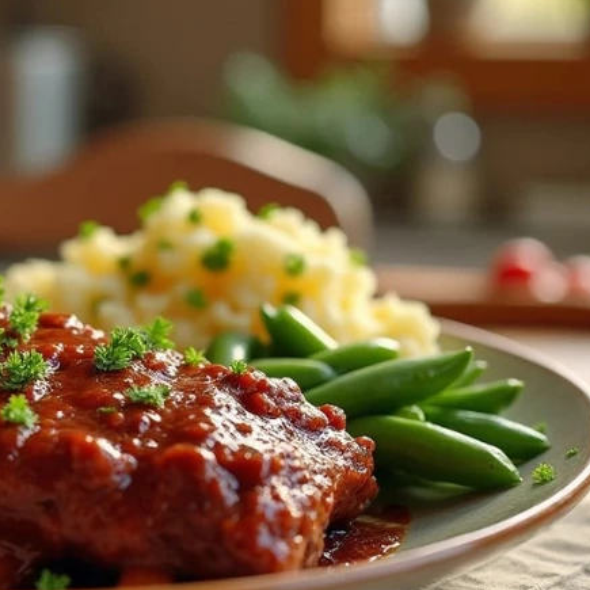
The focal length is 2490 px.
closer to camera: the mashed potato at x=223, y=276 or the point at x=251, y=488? the point at x=251, y=488
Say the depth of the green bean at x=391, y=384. 25.9 in
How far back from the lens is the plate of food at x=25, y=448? 22.0 in
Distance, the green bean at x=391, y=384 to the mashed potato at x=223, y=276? 4.5 in
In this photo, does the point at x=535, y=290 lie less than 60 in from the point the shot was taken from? yes
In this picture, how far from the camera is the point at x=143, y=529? 21.6 in
